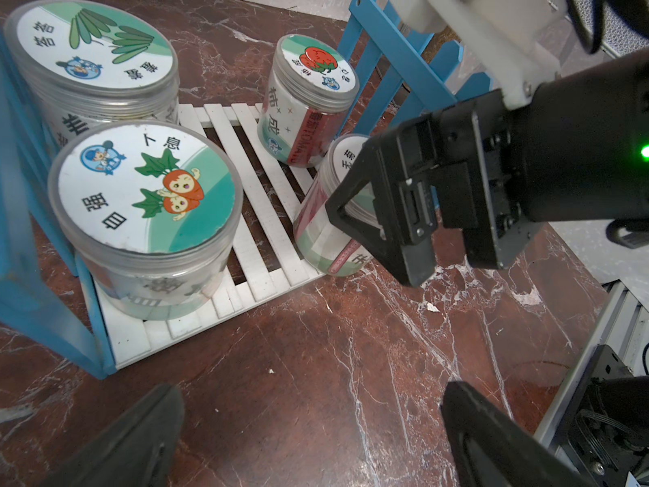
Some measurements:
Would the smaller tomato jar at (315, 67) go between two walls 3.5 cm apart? no
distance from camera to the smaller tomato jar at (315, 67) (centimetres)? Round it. Roughly 25 cm.
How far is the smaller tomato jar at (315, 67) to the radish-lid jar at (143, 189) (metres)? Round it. It comes to 0.19 m.
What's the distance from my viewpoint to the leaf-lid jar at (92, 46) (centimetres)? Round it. It's roughly 16 cm from the lens.
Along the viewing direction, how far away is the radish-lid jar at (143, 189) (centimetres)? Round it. Estimated at 13 cm.
